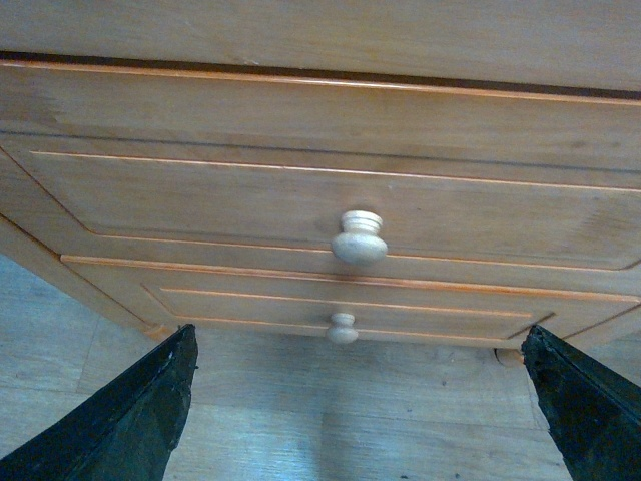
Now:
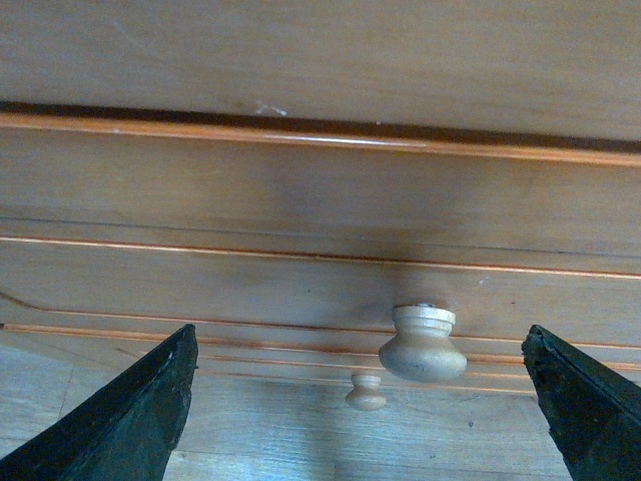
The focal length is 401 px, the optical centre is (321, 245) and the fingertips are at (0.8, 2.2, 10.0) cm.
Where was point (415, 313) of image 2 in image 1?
[354, 215]
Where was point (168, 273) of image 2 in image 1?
[192, 185]
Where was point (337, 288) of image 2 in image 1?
[302, 197]
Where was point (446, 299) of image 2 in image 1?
[374, 206]
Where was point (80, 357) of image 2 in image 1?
[110, 300]
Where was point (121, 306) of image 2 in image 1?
[155, 224]
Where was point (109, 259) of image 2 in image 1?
[156, 172]
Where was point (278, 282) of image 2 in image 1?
[263, 188]
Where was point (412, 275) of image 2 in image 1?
[347, 182]
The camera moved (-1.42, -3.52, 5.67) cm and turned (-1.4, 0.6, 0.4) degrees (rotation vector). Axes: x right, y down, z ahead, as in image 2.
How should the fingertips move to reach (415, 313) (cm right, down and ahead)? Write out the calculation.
In image 1: (354, 215)
Lens distortion: small
With the camera's turn undone = (354, 215) rotated by (1.4, -0.6, -0.4) degrees = (350, 205)
Parallax in y = 205 - 313 = -108 px
Pixels from centre = 205 - 245 = -40 px
Depth = (focal length * move down - pixels from centre * move ahead) / parallax = (401 * (-3.52) - (-40) * 5.67) / (-108) = (-1411.52 - (-226.8)) / (-108) = -1184.72 / (-108) = 11.0 cm
Right of the camera = (x - centre x) * depth / focal length = (415 - 321) * 11.0 / 401 = 2.6 cm
Down from the camera = (y - centre y) * depth / focal length = (313 - 245) * 11.0 / 401 = 1.9 cm
Offset = (right, down, depth) - fingertips = (2.6, 1.9, 11.0) - (0.8, 2.2, 10.0) = (1.8, -0.3, 1.0) cm
Between the fingers? maybe
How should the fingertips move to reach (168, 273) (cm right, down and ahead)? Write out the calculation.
In image 1: (192, 185)
Lens distortion: small
With the camera's turn undone = (192, 185) rotated by (1.4, -0.6, -0.4) degrees = (186, 176)
Parallax in y = 176 - 273 = -97 px
Pixels from centre = 176 - 245 = -69 px
Depth = (focal length * move down - pixels from centre * move ahead) / parallax = (401 * (-3.52) - (-69) * 5.67) / (-97) = (-1411.52 - (-391.23)) / (-97) = -1020.29 / (-97) = 10.5 cm
Right of the camera = (x - centre x) * depth / focal length = (168 - 321) * 10.5 / 401 = -4.0 cm
Down from the camera = (y - centre y) * depth / focal length = (273 - 245) * 10.5 / 401 = 0.7 cm
Offset = (right, down, depth) - fingertips = (-4.0, 0.7, 10.5) - (0.8, 2.2, 10.0) = (-4.8, -1.5, 0.5) cm
Between the fingers? maybe
